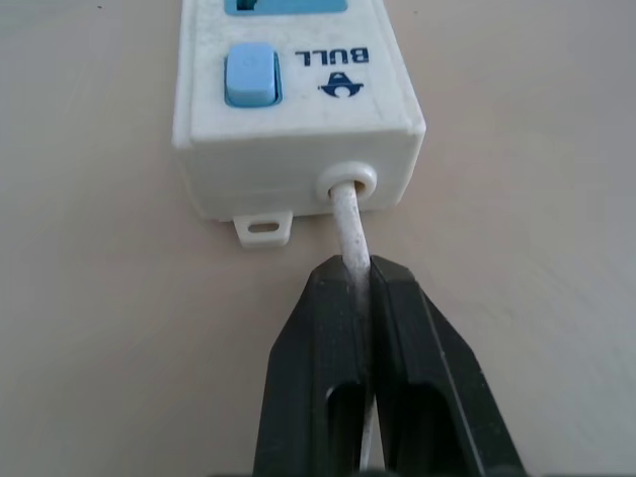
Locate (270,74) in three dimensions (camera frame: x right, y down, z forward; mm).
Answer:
(-11, -40, 96)

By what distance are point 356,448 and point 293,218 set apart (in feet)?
0.231

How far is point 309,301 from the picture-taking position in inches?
3.04

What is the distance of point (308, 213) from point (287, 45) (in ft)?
0.152

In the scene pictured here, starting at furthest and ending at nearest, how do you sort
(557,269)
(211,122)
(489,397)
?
1. (557,269)
2. (211,122)
3. (489,397)

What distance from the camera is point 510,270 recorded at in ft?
0.374

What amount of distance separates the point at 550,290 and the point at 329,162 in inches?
2.82

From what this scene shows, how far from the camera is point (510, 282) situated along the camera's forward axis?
0.368 feet

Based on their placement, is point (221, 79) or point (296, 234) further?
point (296, 234)

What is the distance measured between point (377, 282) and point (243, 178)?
4.4cm

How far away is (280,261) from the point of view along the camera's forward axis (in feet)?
0.384

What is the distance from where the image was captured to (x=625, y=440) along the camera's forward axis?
0.094 metres

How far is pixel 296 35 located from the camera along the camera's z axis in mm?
111

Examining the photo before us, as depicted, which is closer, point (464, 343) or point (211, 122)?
point (464, 343)

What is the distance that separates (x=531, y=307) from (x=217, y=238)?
9.1cm

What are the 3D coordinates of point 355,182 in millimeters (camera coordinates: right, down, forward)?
(10, -15, 108)

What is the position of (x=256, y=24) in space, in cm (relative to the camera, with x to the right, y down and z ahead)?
(-1.7, -6.1, 11.3)

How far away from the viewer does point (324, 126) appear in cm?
9.3

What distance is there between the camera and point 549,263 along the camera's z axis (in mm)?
116

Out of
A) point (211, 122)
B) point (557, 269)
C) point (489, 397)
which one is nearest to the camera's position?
point (489, 397)

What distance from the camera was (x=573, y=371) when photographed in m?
0.101

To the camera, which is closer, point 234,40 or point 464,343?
point 464,343

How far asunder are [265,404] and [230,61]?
80mm
